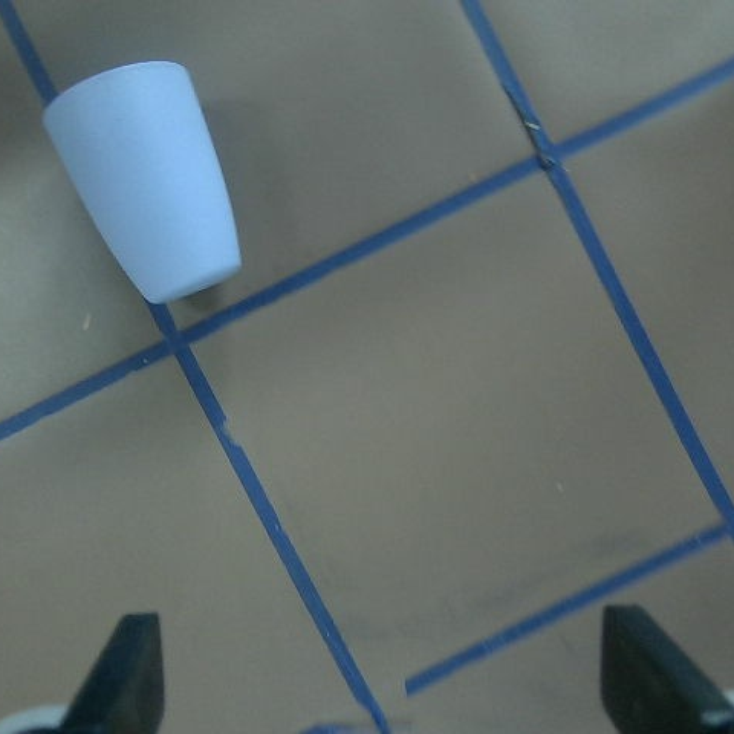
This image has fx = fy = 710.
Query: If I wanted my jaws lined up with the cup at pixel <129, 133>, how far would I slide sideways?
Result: 107 millimeters to the left
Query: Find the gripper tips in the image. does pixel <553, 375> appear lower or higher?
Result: higher
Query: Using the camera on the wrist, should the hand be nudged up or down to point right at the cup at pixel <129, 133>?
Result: up
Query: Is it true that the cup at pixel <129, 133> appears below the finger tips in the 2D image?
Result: no
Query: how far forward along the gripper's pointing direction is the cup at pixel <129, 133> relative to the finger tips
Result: 193 millimeters
